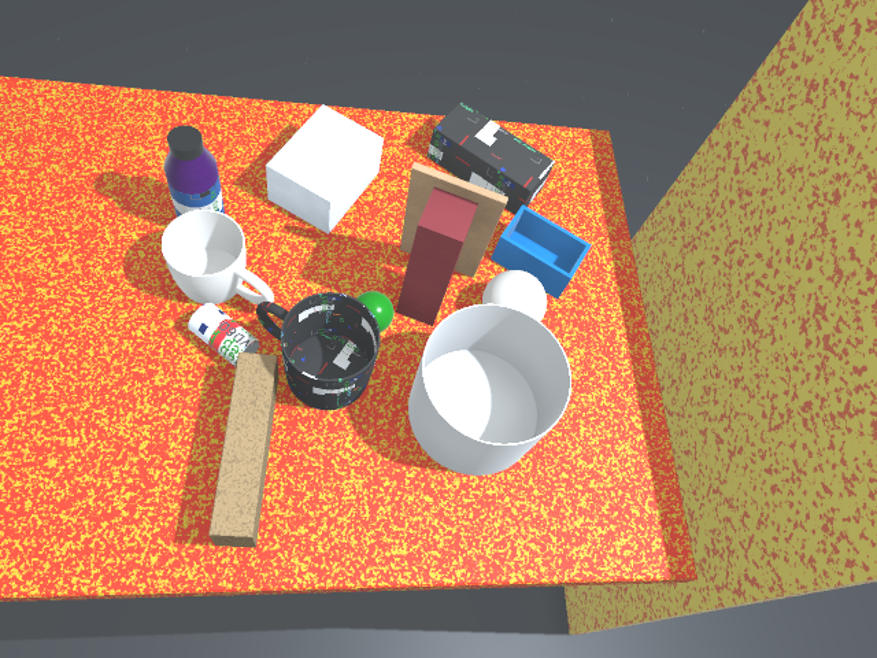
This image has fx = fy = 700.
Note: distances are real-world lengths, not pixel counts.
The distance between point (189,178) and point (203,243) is 8.1 centimetres.
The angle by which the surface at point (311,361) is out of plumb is 90 deg.
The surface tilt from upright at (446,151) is 0 deg.
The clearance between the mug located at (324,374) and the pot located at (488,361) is 3.9 centimetres.
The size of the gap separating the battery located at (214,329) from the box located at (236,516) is 0.4 centimetres.
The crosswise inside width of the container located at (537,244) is 4.4 centimetres.
